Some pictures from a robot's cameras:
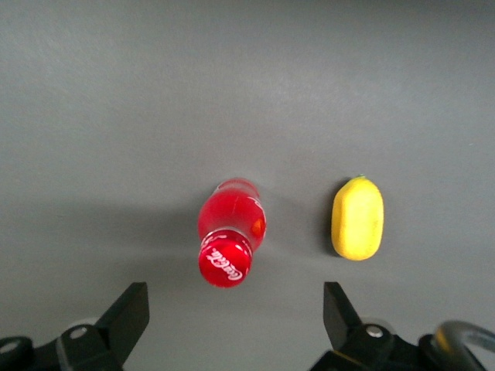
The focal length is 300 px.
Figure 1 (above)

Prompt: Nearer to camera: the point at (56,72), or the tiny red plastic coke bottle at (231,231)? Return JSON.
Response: {"estimate": "tiny red plastic coke bottle at (231,231)"}

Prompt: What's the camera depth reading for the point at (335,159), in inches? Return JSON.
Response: {"estimate_in": 13}

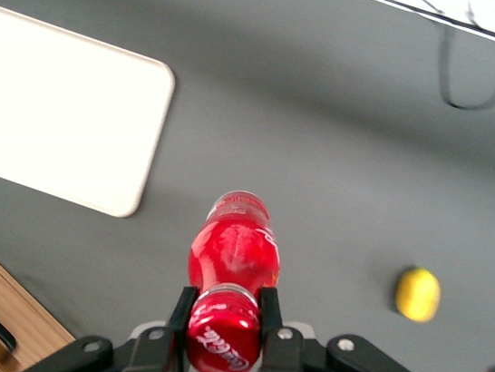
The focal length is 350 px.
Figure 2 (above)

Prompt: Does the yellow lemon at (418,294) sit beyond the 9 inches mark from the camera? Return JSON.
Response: {"estimate": true}

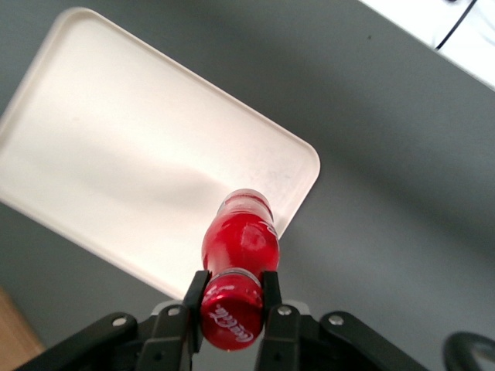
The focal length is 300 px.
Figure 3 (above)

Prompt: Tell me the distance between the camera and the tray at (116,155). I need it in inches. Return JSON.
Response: {"estimate_in": 15}

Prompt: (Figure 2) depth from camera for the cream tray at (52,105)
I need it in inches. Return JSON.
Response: {"estimate_in": 23}

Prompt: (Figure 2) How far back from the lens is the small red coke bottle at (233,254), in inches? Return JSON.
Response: {"estimate_in": 6}

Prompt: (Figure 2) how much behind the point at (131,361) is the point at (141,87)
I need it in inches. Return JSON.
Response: {"estimate_in": 19}

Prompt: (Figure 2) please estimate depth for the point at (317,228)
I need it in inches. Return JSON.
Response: {"estimate_in": 24}

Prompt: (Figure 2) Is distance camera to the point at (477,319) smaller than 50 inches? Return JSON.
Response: {"estimate": true}

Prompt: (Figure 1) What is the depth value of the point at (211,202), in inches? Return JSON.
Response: {"estimate_in": 8}

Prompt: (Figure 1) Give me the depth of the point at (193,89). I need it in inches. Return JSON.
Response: {"estimate_in": 13}

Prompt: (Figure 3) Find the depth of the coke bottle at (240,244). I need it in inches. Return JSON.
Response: {"estimate_in": 6}

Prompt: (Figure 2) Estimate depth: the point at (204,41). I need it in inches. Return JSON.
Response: {"estimate_in": 22}

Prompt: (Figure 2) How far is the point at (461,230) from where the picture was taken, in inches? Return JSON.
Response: {"estimate_in": 23}

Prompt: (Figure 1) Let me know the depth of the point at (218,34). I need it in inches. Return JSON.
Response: {"estimate_in": 12}

